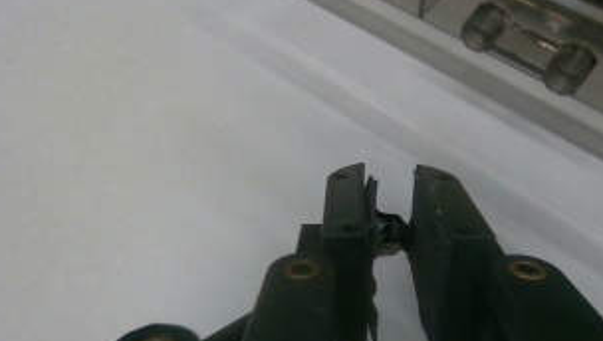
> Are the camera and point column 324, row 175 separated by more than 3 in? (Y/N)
Y
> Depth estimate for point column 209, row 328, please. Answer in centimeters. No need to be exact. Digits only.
13
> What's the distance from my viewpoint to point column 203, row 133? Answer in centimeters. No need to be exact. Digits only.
17
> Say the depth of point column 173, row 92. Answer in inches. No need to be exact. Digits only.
7
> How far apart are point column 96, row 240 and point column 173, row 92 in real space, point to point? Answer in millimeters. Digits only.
64
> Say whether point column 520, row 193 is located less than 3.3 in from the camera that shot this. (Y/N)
N
